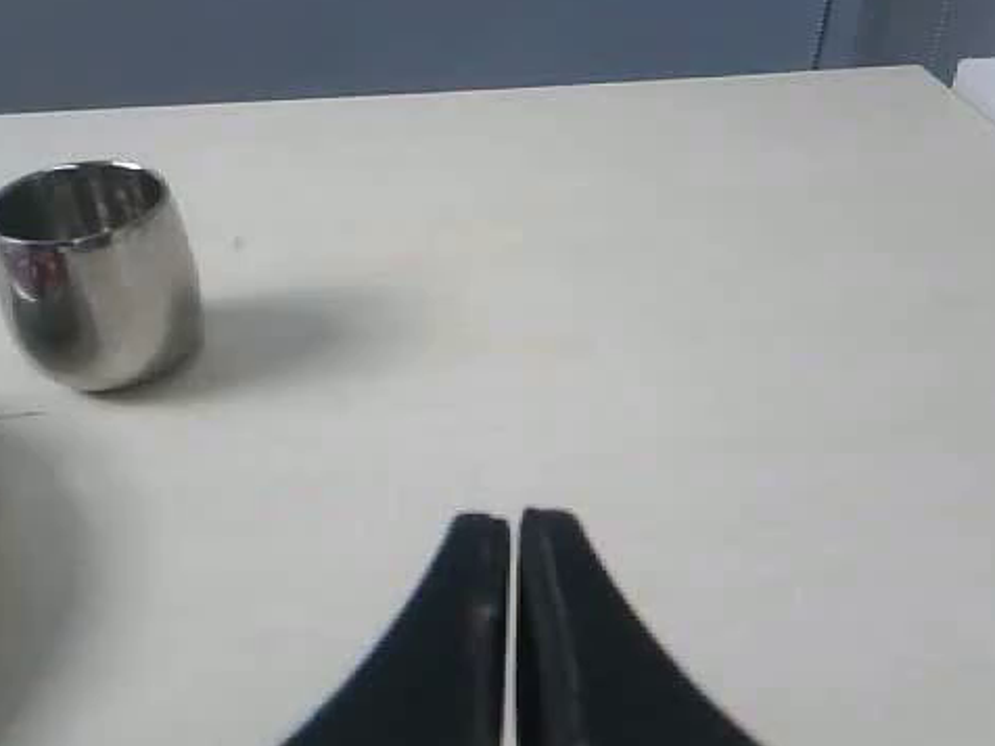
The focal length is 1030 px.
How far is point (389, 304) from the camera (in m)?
0.467
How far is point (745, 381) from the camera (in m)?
0.422
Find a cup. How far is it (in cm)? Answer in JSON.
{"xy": [88, 243], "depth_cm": 37.1}
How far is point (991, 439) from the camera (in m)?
0.393
